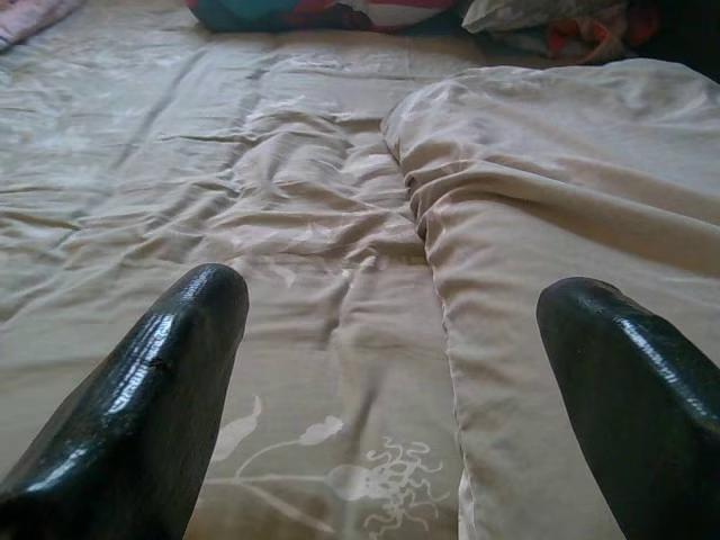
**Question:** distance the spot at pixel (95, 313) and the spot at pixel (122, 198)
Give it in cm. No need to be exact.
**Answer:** ~18 cm

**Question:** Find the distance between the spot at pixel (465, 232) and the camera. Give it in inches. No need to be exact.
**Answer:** ~14 in

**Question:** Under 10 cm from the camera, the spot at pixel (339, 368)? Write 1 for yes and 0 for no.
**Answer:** 0

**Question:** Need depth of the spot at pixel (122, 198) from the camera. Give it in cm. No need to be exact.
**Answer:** ~50 cm

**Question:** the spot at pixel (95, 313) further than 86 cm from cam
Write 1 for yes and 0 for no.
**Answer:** 0

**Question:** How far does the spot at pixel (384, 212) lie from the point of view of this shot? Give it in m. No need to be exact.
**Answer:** ~0.48 m

